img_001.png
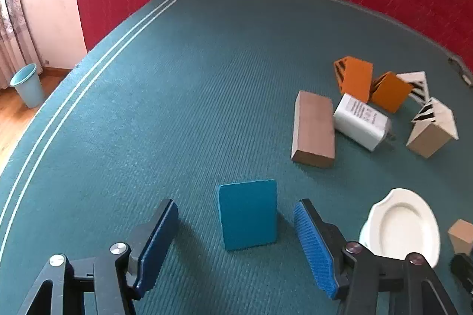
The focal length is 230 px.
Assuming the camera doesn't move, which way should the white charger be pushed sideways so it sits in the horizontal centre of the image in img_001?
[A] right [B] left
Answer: B
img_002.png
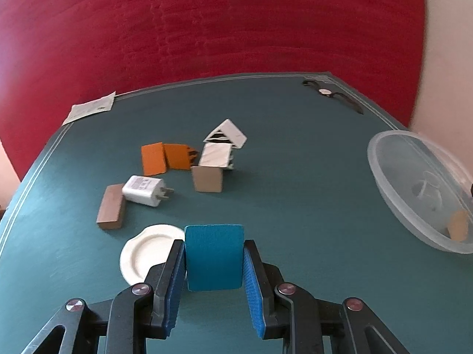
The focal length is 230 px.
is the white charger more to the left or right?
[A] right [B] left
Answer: B
